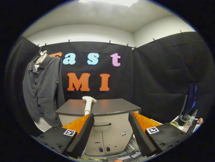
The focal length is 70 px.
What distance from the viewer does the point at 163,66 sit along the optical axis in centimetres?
76.6

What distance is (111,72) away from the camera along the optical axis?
4.186 feet

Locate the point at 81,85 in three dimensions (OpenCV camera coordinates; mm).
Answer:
(-447, 91, 1156)

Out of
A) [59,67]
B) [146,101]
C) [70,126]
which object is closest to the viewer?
[70,126]

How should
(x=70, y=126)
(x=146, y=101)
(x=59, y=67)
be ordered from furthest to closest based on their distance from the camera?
1. (x=146, y=101)
2. (x=59, y=67)
3. (x=70, y=126)

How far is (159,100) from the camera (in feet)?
2.599

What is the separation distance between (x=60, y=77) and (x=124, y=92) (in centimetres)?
110.1

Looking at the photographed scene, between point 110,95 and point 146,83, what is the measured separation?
66.8 cm

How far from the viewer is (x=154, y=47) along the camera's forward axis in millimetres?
884

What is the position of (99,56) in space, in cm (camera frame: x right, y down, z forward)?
(-14.9, -51.9, 124.8)

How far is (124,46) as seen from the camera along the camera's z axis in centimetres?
138.4

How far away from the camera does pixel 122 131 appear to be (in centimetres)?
40.6

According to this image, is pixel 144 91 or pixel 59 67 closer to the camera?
pixel 59 67

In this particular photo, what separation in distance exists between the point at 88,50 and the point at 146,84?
1246 mm

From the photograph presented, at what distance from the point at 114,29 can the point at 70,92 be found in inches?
79.60

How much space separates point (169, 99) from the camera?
25.23 inches

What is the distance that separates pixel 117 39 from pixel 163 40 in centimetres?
105.1

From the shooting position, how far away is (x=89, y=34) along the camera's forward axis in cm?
127.2

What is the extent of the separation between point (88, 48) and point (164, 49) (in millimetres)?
1305

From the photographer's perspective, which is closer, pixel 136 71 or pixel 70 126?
pixel 70 126

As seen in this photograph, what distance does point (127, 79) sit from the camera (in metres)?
1.321

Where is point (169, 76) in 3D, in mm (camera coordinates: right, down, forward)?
(813, -67, 684)

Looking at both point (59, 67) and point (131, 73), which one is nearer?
point (59, 67)
